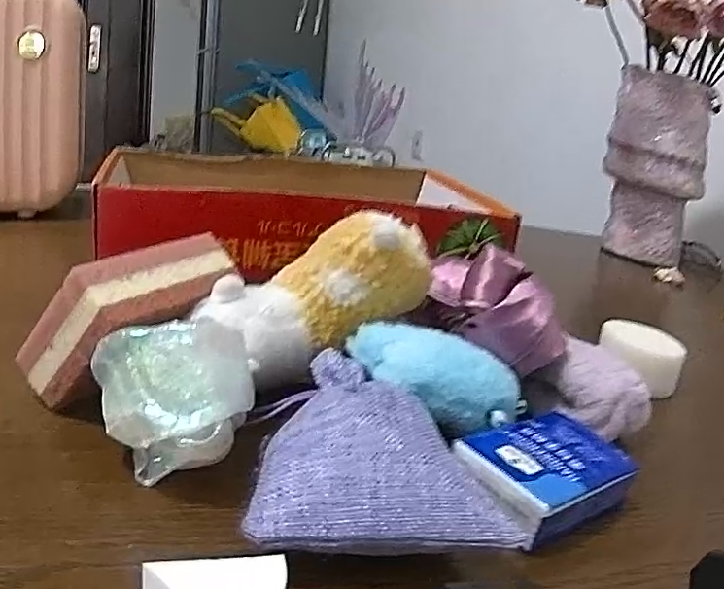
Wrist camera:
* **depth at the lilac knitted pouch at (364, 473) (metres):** 0.241
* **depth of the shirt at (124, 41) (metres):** Not visible.
